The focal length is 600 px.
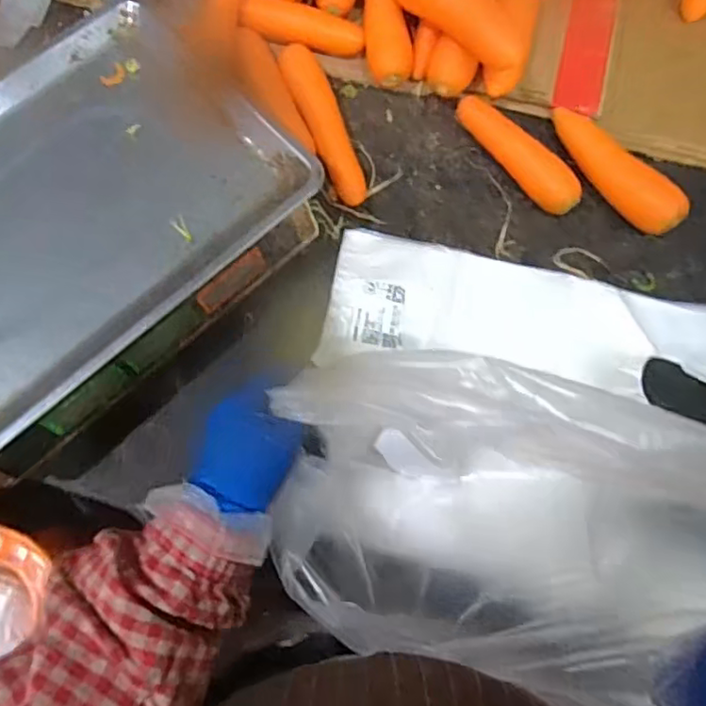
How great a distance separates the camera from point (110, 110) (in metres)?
0.44

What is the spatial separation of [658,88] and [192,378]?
1.667ft

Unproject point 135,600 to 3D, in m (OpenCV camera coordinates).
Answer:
(-0.104, 0.115, 0.296)

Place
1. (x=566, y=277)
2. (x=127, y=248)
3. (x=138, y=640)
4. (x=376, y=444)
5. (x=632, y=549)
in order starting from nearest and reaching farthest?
(x=138, y=640)
(x=632, y=549)
(x=127, y=248)
(x=376, y=444)
(x=566, y=277)

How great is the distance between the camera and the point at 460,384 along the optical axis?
1.197ft

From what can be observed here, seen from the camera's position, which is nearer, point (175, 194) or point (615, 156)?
point (175, 194)

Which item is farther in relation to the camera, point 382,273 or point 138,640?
point 382,273

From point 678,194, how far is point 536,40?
0.634 ft

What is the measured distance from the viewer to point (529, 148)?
516 millimetres

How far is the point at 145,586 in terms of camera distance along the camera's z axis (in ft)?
1.00

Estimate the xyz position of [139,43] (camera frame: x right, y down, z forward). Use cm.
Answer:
(-17.5, -25.3, 44.4)

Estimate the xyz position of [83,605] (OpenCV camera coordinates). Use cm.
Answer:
(-13.3, 12.1, 30.4)

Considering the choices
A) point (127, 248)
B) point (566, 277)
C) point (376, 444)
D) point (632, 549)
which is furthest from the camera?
point (566, 277)

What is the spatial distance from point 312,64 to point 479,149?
17.2cm

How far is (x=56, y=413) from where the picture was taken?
42.8 cm

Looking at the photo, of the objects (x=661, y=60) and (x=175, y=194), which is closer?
(x=175, y=194)

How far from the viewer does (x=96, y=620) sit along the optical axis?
0.975 feet

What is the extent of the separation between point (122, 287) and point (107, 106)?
0.522ft

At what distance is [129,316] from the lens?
15.76 inches

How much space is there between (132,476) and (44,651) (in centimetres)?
20.5

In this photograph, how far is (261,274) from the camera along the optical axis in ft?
1.59

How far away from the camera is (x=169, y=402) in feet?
1.61

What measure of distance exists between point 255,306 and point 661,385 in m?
0.34
